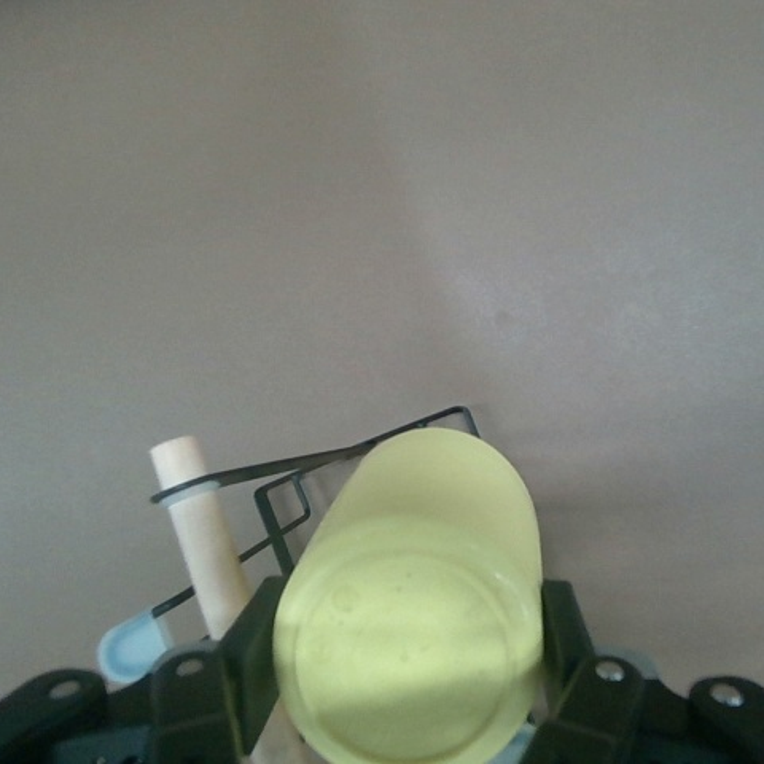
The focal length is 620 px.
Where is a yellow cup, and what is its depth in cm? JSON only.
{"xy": [411, 632], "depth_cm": 13.0}
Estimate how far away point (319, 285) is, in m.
0.360
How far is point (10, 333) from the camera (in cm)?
39.1
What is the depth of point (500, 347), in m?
0.342
